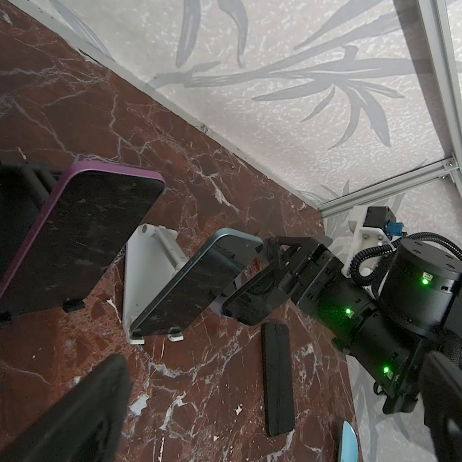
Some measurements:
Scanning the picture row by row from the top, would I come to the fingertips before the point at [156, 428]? Yes
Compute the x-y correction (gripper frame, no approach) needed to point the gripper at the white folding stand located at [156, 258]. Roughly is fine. Left by 0.14m / down by 0.15m
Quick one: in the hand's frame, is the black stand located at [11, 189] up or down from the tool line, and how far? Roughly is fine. Down by 0.04m
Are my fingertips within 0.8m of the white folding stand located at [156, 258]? Yes
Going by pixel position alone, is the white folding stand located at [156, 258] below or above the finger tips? Above
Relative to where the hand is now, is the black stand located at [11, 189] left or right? Left
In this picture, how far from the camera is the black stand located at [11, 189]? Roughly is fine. 0.28m
